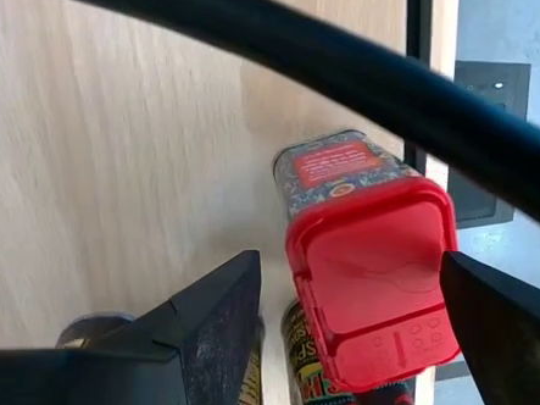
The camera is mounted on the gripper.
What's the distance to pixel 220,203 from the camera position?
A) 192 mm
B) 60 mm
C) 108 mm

A) 192 mm

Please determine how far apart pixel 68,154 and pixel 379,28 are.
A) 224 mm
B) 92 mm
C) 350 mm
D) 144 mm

D) 144 mm

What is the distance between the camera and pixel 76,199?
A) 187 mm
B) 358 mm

A) 187 mm

